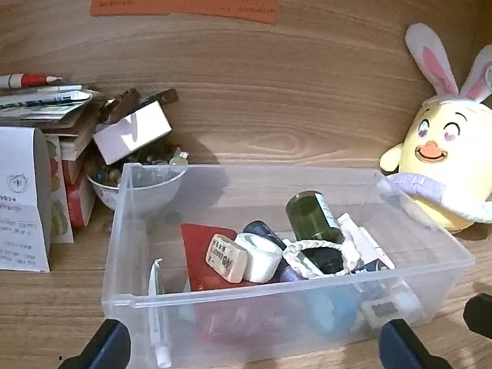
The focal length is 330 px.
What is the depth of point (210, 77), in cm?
34.8
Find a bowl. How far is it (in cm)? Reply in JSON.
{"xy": [143, 189], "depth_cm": 28.6}
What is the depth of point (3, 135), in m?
0.184
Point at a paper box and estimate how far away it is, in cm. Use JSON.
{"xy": [133, 134], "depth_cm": 29.1}
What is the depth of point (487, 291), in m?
0.305
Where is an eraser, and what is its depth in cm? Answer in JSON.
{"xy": [223, 256], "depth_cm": 23.5}
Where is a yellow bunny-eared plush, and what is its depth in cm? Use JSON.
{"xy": [451, 171], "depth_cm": 33.1}
